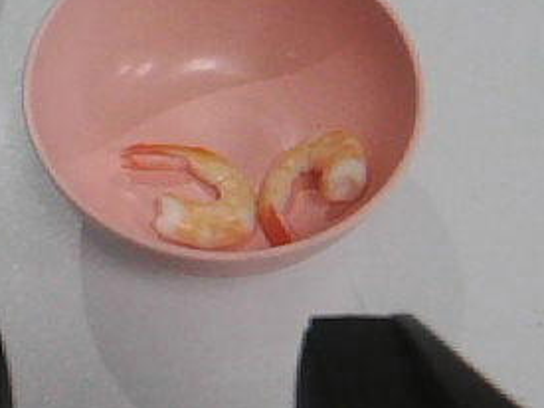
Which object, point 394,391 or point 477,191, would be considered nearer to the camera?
point 394,391

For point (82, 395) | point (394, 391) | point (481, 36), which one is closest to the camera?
point (394, 391)

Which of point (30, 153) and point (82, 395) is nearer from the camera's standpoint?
point (82, 395)

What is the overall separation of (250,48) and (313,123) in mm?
40

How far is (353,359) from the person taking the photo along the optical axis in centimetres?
10.5

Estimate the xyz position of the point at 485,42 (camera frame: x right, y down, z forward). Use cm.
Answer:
(8.7, -6.7, 41.0)

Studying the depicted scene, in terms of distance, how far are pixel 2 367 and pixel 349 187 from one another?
0.782ft

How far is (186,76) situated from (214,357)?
0.110m

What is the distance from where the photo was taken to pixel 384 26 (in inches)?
13.42

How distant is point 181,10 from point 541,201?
0.495 ft

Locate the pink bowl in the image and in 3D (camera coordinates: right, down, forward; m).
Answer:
[226,92], at (-0.017, -0.044, 0.377)

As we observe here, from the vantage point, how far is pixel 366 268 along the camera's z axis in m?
0.357

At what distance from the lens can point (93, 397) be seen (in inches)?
12.84

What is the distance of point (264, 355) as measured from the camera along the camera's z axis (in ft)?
1.109

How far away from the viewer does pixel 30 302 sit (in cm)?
34.0

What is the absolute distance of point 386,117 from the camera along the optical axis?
1.117 ft

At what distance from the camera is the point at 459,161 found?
1.253ft

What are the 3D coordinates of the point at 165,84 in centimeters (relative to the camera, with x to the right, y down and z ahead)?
(-4.1, -4.6, 37.3)
